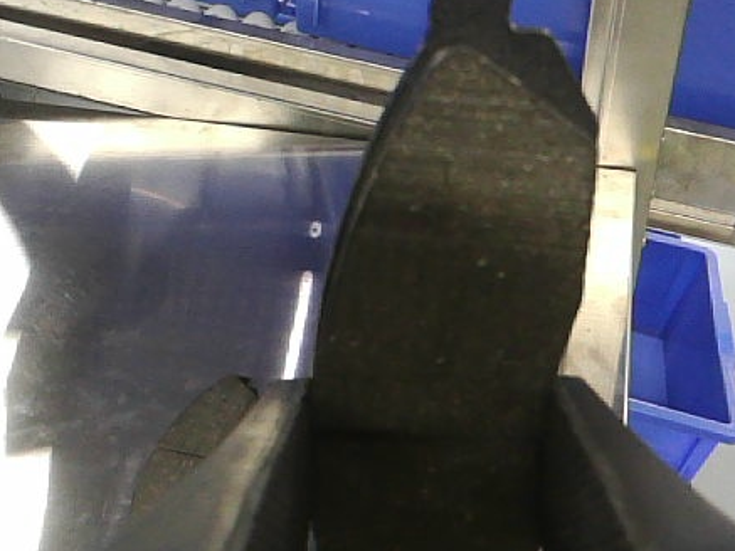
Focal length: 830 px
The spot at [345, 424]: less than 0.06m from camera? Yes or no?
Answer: No.
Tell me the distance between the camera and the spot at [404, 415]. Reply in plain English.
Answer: From the viewpoint of this photo, the spot at [404, 415] is 0.118m away.
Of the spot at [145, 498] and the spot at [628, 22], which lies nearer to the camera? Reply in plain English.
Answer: In this photo, of the spot at [145, 498] and the spot at [628, 22], the one closer to the camera is the spot at [145, 498].
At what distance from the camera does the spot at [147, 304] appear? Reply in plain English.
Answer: The camera is separated from the spot at [147, 304] by 0.523m.
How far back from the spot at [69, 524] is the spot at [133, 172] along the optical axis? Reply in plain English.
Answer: Along the optical axis, the spot at [133, 172] is offset behind the spot at [69, 524] by 0.234m.
